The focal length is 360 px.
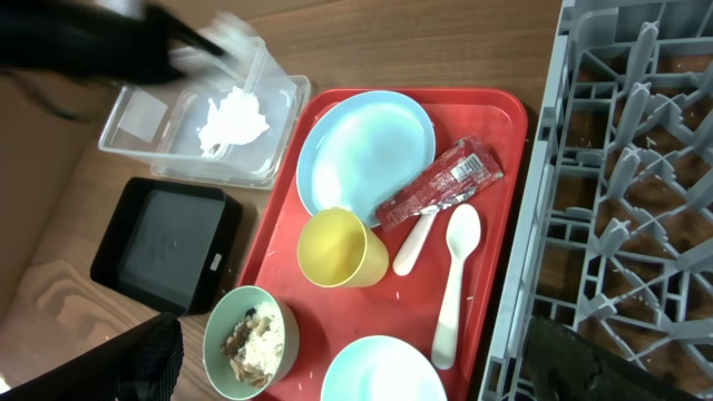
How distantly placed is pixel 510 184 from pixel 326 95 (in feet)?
0.914

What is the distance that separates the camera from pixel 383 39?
51.6 centimetres

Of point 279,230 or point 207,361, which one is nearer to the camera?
point 207,361

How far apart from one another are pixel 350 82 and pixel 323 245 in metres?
0.261

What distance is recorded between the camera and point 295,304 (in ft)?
1.428

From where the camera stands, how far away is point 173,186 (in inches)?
23.21

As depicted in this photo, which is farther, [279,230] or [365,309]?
[279,230]

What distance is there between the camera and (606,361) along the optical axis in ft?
0.221

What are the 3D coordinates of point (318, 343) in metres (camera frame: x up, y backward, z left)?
(-0.162, -0.405, 0.039)

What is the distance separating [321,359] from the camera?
396mm

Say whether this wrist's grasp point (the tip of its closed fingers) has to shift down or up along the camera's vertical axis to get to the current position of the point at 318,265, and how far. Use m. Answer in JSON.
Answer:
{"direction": "down", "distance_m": 0.031}

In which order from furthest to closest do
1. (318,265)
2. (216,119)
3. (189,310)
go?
(216,119) > (189,310) > (318,265)

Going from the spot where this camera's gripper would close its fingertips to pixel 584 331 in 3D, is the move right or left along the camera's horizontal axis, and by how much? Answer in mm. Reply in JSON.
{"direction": "right", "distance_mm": 189}

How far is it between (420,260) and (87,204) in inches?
28.90

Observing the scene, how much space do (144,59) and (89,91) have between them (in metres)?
0.722

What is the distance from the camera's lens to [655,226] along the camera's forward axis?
10.88 inches

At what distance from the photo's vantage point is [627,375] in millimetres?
63

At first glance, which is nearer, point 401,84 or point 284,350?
point 284,350

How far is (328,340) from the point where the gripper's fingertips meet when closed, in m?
0.330

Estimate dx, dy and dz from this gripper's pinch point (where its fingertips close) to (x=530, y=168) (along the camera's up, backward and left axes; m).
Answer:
(0.058, -0.171, -0.131)

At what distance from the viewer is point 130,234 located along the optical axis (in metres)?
0.636

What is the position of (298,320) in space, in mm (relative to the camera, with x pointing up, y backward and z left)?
(-143, -426, 65)

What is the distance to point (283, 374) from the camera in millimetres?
397

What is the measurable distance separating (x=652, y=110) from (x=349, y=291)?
13.22 inches

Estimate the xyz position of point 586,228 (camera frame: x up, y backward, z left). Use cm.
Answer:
(-2.6, -31.1, -20.2)

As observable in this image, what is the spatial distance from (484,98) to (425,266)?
0.644 ft

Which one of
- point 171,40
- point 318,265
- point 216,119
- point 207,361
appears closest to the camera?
point 171,40
